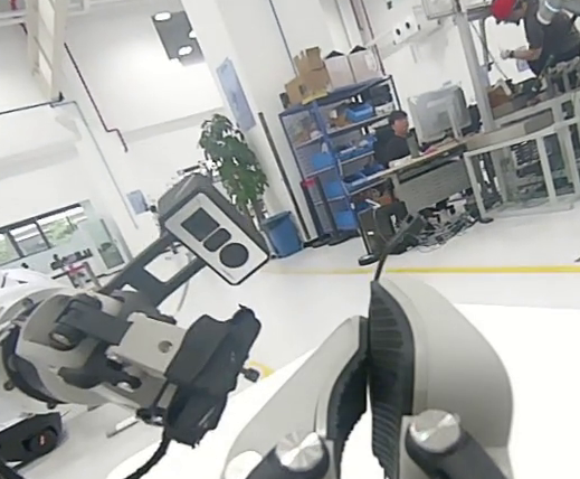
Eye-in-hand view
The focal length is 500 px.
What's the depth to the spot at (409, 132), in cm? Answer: 466.0 centimetres
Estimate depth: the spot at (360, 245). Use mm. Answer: 5057 millimetres
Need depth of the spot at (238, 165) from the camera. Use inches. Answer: 237.6 inches
